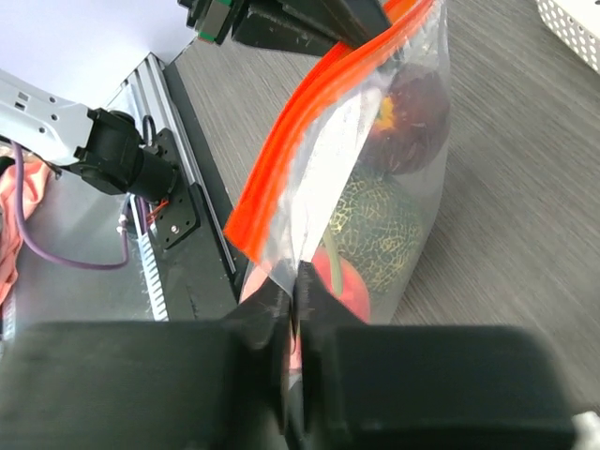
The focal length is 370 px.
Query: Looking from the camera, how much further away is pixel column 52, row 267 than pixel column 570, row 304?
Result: Approximately 15.5 inches
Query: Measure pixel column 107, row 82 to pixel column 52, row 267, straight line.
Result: Approximately 14.3 inches
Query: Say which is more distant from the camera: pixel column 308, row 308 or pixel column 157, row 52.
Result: Pixel column 157, row 52
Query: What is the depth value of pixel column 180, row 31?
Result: Approximately 26.7 inches
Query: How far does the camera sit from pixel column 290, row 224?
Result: Approximately 5.0 inches
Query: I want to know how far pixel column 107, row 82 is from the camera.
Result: Approximately 27.5 inches
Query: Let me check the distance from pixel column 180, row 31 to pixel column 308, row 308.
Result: Approximately 28.9 inches
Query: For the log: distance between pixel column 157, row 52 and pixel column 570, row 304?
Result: Approximately 29.2 inches
